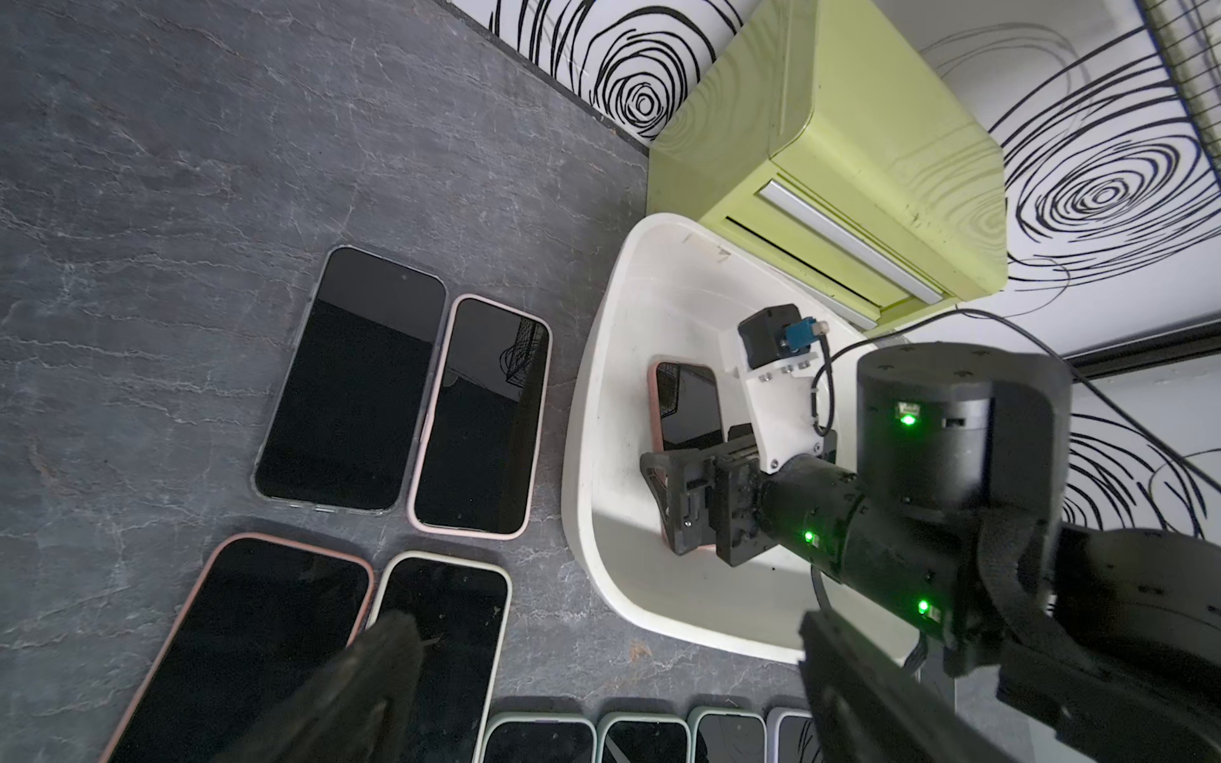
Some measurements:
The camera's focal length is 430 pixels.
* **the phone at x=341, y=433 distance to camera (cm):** 25
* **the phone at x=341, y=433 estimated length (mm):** 150
